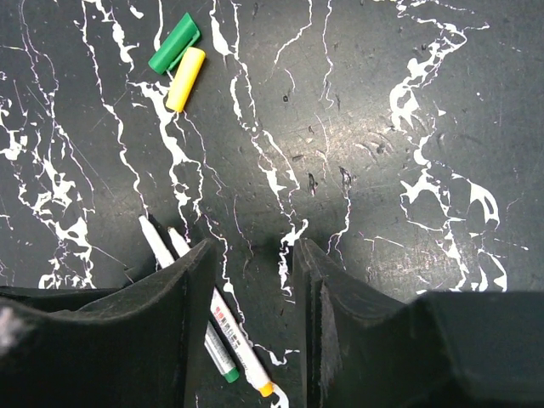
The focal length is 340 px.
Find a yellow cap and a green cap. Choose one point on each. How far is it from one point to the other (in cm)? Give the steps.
Yellow cap: pixel (193, 57), depth ≈ 21.3 cm
Green cap: pixel (184, 36), depth ≈ 21.4 cm
Gap across the image ≈ 1.6 cm
Depth gap = 21.4 - 21.3 = 0.1 cm
Total distance = √(gap across the image² + depth gap²) = √(1.6² + 0.1²) = 1.6 cm
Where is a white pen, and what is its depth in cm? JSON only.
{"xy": [257, 377], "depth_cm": 22.9}
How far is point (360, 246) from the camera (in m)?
0.211
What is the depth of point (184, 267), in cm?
10.3
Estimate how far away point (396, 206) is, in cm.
20.5
